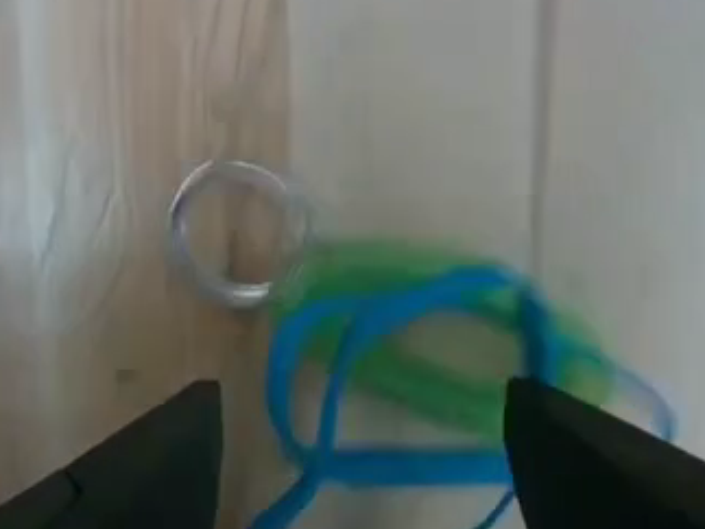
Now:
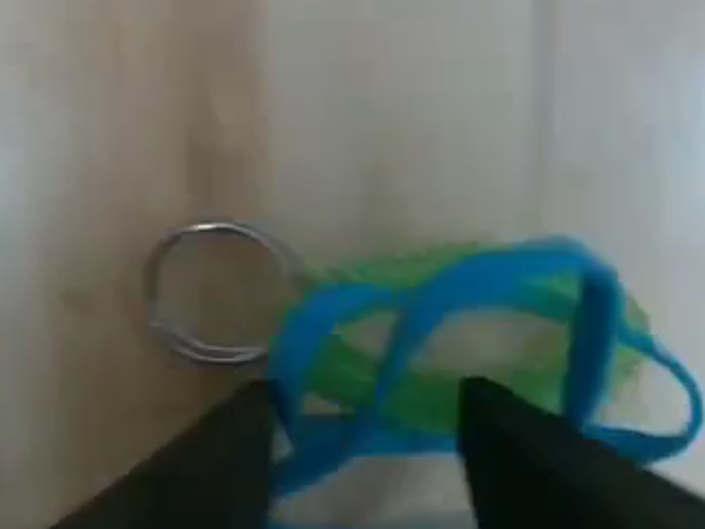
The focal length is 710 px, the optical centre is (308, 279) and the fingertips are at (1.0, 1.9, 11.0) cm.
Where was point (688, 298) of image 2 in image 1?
[686, 385]
